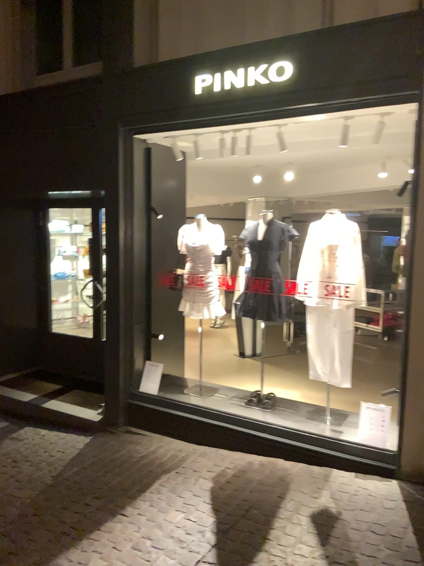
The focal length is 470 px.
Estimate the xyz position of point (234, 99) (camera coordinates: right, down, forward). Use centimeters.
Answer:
(18, -139, 371)

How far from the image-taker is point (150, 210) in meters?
4.73

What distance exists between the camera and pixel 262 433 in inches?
152

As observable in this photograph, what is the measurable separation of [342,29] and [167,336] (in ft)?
10.5

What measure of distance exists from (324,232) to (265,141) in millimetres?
1071

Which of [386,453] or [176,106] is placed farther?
[176,106]

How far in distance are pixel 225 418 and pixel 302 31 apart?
10.6ft

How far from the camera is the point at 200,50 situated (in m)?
4.20

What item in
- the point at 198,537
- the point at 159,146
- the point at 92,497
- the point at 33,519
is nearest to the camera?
the point at 198,537

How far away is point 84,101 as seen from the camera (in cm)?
457

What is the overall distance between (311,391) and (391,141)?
2404 mm

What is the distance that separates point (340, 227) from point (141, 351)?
2.31 m

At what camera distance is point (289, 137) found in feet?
13.5

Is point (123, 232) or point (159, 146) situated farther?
point (159, 146)

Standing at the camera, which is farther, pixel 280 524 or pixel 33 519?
pixel 33 519

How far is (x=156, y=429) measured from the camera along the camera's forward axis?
14.4 ft

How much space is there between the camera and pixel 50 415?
4.72 metres

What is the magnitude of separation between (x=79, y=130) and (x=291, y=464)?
361 cm

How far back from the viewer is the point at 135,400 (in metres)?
4.50

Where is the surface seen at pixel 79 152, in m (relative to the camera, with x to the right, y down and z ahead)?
(-1.31, -1.24, 4.70)

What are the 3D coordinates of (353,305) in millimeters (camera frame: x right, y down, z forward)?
(1168, 232, 3873)

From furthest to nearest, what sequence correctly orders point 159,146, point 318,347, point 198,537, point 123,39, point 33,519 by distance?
point 159,146
point 123,39
point 318,347
point 33,519
point 198,537

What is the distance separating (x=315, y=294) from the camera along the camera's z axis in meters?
3.82
